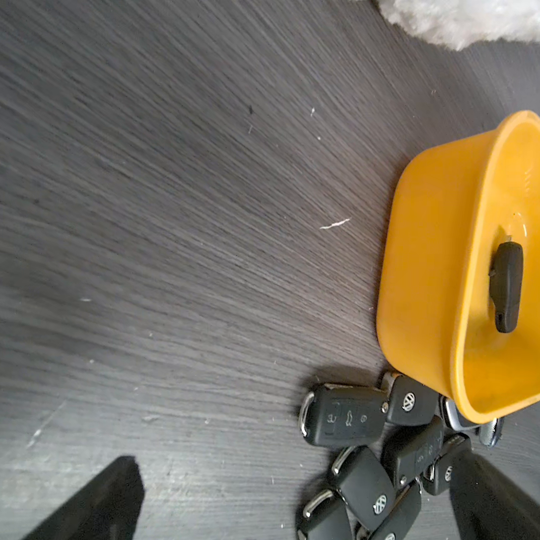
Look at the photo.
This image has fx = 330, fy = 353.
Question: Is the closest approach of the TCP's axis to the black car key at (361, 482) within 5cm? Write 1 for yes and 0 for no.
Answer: 0

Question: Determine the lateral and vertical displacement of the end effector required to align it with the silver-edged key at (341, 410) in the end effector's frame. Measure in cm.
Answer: Right: 2.9cm / down: 5.8cm.

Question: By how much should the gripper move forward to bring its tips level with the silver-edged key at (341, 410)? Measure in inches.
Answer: 3.1in.

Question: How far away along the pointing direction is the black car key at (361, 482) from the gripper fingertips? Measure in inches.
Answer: 3.0in.

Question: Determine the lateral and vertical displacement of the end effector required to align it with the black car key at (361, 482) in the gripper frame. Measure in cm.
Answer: Right: 4.5cm / down: 11.4cm.

